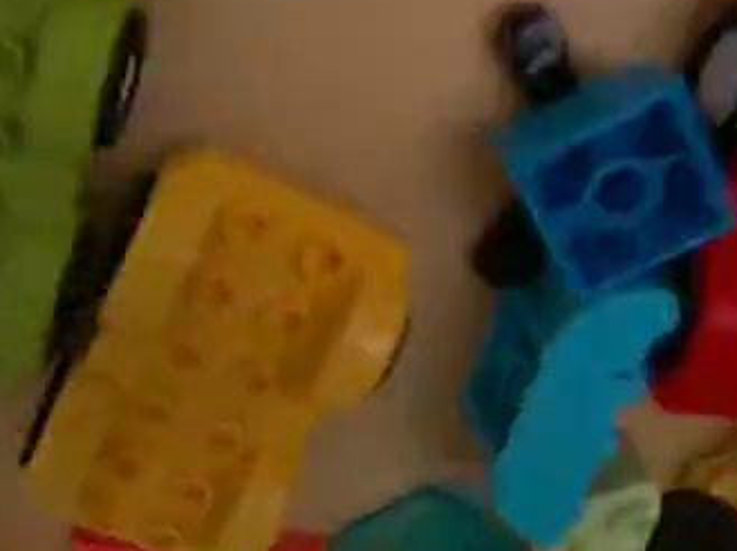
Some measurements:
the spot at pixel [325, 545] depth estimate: 23 cm
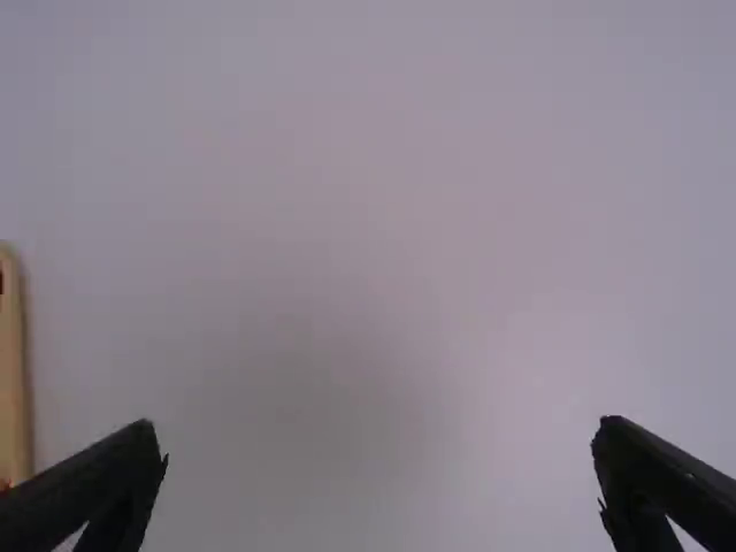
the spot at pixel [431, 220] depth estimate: 24 cm
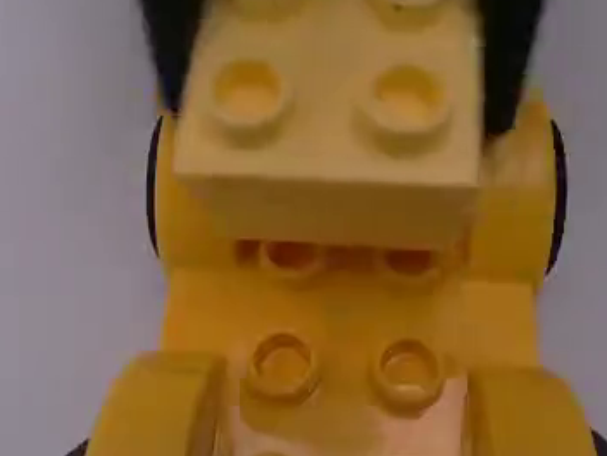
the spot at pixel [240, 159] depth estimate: 7 cm
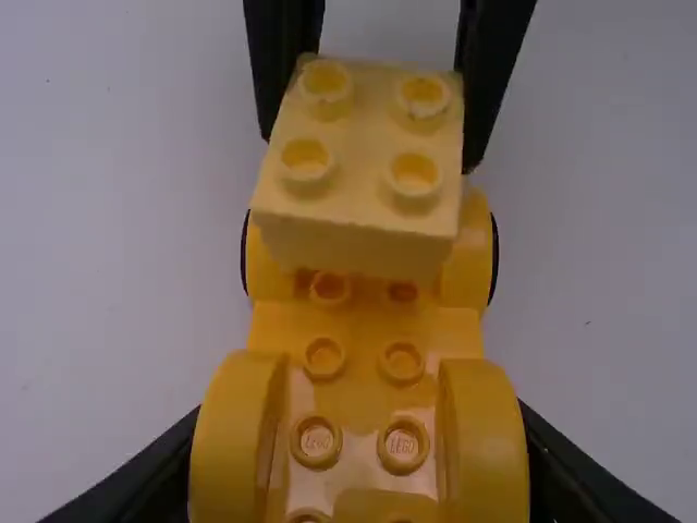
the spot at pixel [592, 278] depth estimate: 12 cm
